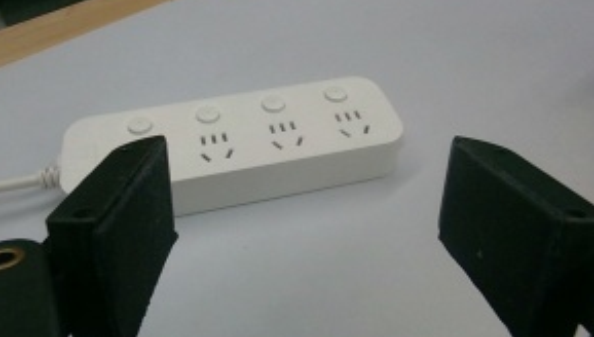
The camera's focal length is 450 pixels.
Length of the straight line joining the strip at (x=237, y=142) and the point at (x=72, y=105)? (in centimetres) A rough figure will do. 15
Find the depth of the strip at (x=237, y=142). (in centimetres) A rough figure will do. 27
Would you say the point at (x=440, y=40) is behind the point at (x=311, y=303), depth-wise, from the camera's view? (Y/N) Y
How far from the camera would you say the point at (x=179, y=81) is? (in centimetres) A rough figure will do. 36
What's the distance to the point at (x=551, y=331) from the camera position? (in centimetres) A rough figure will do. 8
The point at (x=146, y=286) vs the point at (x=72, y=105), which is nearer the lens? point at (x=146, y=286)
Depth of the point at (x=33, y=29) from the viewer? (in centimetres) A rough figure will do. 44
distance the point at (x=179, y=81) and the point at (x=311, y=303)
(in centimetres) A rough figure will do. 21
